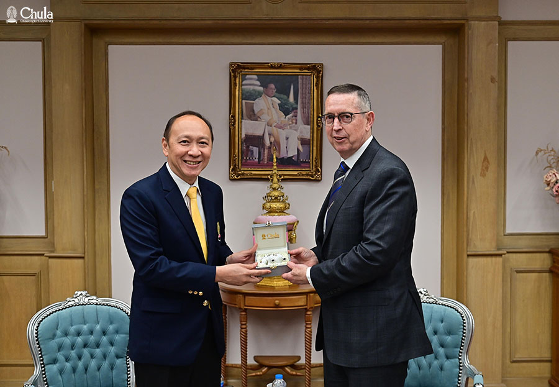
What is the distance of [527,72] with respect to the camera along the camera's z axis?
13.3 feet

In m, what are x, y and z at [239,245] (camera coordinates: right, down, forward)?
(-0.32, 0.41, 4.13)

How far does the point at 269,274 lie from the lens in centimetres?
243

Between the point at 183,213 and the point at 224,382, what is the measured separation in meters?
2.25

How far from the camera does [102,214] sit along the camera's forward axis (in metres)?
4.11

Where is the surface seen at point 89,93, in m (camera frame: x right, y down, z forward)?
(-1.44, -0.76, 3.97)

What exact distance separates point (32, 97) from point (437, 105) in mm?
3150

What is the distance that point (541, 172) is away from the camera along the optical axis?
4086 mm

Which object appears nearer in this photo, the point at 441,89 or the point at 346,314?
the point at 346,314

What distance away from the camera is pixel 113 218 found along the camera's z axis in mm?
4129

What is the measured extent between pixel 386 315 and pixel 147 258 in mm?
983

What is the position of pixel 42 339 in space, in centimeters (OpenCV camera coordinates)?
(-135, 83, 299)

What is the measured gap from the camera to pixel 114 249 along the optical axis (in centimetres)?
413

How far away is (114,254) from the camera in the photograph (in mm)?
4129

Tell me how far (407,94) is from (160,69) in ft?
6.31

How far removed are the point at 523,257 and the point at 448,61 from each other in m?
1.63

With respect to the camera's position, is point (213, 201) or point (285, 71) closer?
point (213, 201)

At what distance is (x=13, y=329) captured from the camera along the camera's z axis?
408cm

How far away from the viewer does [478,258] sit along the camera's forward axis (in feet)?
12.8

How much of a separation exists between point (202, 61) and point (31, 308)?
2345mm

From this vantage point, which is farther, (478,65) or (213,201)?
(478,65)
